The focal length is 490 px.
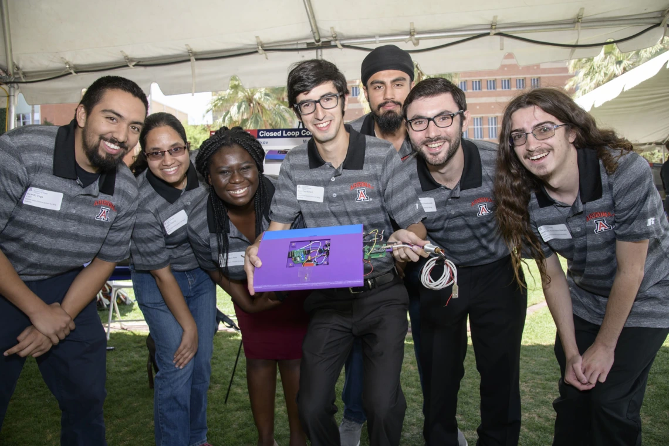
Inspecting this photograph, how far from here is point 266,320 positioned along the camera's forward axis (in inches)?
133

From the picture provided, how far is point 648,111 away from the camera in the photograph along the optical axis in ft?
33.5

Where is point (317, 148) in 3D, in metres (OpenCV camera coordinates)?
(-0.10, -0.45, 2.96)

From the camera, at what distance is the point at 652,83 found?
8.80 meters

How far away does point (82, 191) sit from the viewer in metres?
2.84

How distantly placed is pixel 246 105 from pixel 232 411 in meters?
23.1

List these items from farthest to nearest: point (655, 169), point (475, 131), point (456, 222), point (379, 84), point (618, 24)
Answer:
1. point (475, 131)
2. point (655, 169)
3. point (618, 24)
4. point (379, 84)
5. point (456, 222)

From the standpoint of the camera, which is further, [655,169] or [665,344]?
[655,169]

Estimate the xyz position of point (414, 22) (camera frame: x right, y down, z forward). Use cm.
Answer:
(82, -206, 507)

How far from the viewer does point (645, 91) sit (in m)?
9.25

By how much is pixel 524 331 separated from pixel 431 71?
3.53 metres

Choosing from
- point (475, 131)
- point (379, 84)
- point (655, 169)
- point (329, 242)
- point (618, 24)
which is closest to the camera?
point (329, 242)

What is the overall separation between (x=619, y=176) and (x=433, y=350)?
1.49 meters

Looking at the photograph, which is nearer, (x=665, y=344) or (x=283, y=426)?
(x=283, y=426)

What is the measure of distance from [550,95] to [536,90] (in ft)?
0.34

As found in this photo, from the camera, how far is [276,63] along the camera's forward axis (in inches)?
219

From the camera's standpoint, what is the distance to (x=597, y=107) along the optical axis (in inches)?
390

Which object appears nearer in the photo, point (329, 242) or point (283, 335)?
point (329, 242)

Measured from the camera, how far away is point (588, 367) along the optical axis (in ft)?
8.47

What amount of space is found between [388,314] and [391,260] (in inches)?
12.4

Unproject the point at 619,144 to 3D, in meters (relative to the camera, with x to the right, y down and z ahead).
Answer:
(1.48, -0.41, 2.56)

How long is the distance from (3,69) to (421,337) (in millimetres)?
5864

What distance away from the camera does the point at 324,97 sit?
2.87m
